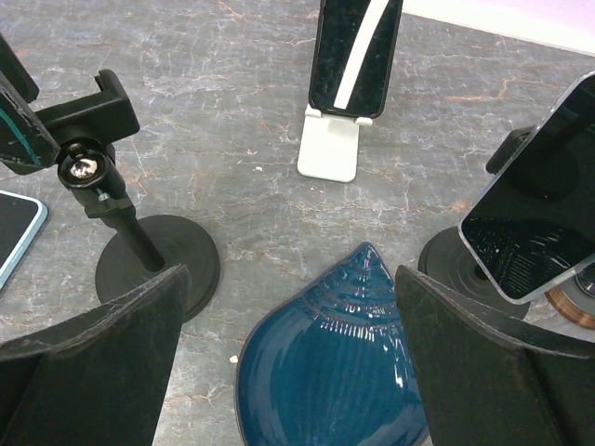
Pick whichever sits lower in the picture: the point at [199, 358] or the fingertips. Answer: the point at [199, 358]
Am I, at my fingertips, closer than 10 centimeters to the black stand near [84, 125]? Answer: no
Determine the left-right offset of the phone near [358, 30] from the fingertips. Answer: 6.3 centimeters to the right
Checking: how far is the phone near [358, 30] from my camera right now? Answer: 33.9 centimeters
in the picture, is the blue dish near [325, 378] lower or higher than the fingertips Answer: lower
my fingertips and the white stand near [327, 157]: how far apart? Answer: 28.5 centimeters
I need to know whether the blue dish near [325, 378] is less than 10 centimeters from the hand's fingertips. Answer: no
